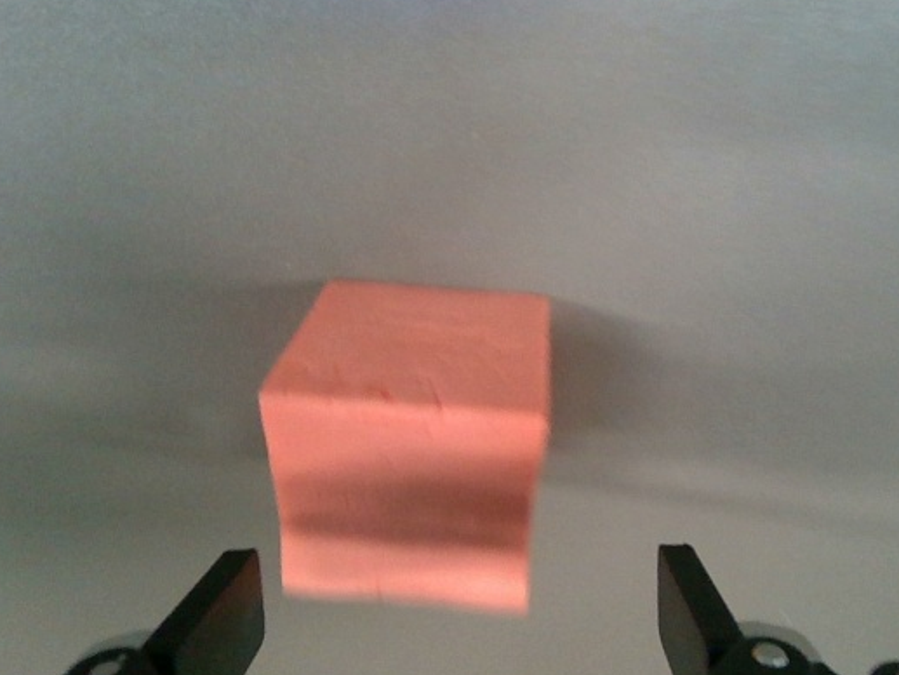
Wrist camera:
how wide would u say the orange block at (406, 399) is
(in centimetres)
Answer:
6.3 centimetres
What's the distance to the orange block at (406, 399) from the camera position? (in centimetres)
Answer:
15.1 centimetres
